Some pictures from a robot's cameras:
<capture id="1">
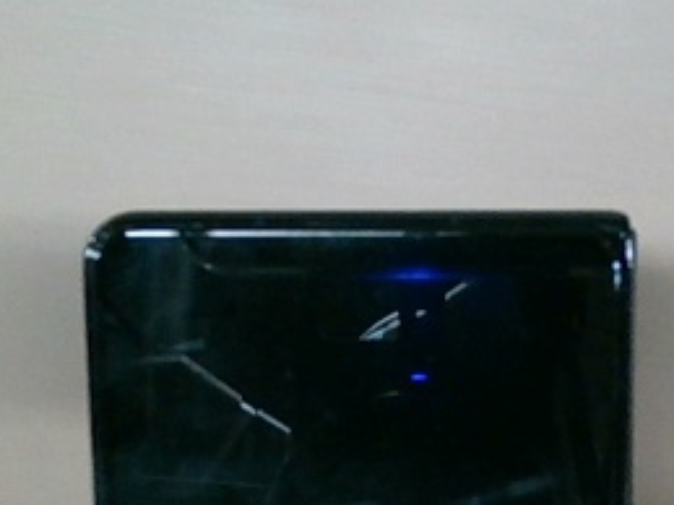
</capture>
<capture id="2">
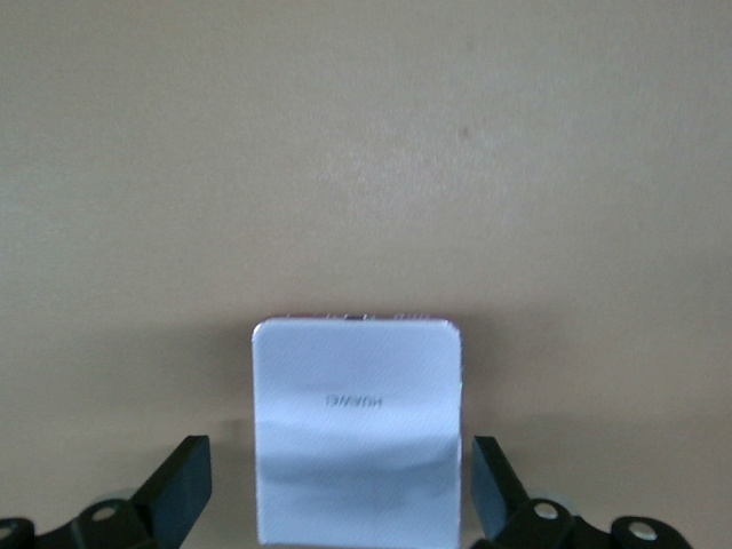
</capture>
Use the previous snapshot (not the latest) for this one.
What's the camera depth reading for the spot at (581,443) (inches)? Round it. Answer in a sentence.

It's 5 in away.

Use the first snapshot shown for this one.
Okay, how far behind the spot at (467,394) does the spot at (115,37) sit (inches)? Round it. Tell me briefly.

2 in farther.

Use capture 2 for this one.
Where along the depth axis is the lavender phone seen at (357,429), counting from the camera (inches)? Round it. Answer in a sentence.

I'd estimate 6 in.

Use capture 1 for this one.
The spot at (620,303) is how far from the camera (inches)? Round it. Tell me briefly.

Roughly 5 in.

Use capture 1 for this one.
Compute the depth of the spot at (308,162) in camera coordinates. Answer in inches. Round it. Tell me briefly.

7 in or so.

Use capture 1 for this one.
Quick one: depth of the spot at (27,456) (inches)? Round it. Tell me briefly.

7 in, roughly.

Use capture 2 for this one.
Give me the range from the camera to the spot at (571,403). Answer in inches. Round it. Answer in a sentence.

It's roughly 7 in from the lens.

